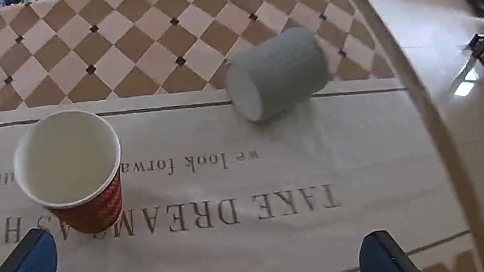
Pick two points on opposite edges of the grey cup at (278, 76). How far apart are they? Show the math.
Actual span ~ 8.2 cm
Endpoints: (261, 43), (294, 107)
Apparent span = sqrt((294 - 261)**2 + (107 - 43)**2) = 72 px
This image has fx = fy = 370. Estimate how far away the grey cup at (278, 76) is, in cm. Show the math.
Depth = focal length * actual span / apparent span = 370 * 8.2 / 72 = 42.1 cm
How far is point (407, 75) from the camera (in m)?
0.51
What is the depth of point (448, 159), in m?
0.43
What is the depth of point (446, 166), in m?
0.42
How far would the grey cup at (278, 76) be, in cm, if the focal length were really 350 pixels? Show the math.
Depth = focal length * actual span / apparent span = 350 * 8.2 / 72 = 39.9 cm
